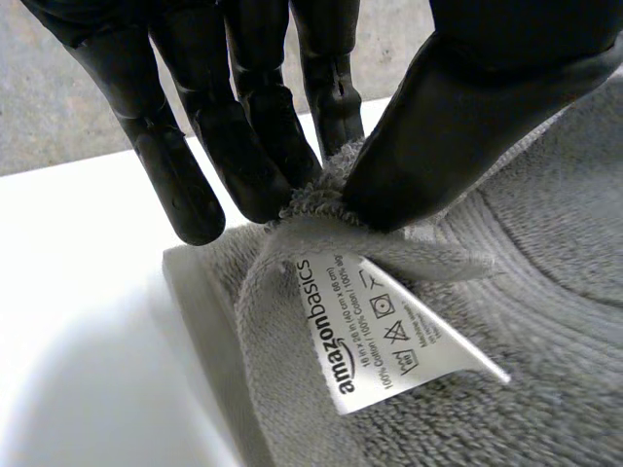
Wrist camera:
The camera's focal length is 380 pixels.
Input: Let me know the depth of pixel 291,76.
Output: 59.5 centimetres
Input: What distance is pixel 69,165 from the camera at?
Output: 45.3 centimetres
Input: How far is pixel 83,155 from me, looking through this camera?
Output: 48.0 centimetres
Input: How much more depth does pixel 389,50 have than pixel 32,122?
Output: 23.5 centimetres
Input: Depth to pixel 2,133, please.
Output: 43.1 centimetres
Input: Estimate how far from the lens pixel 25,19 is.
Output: 41.0 centimetres
